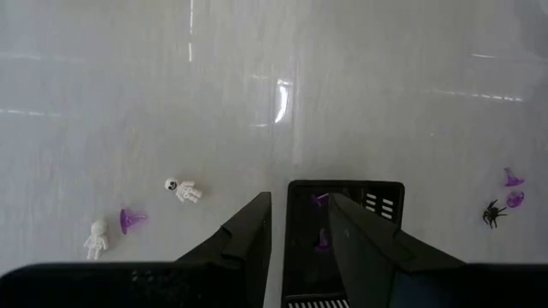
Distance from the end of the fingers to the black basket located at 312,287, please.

~0.236m

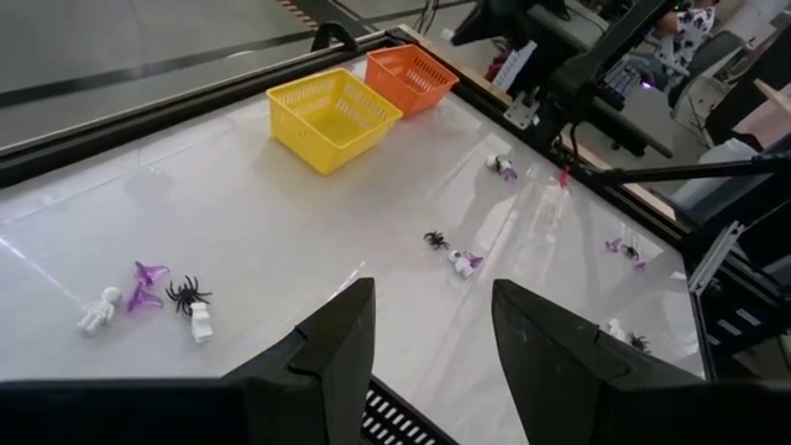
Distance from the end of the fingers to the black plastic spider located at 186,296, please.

~0.283m

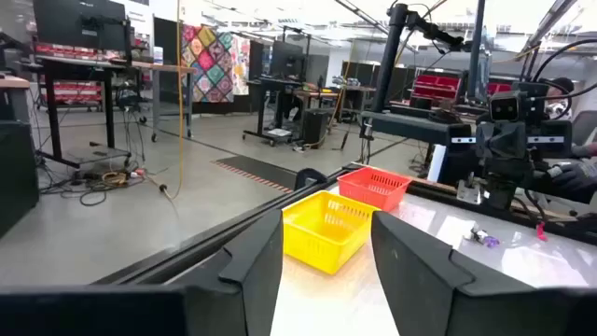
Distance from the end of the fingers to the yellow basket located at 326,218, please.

~0.428m

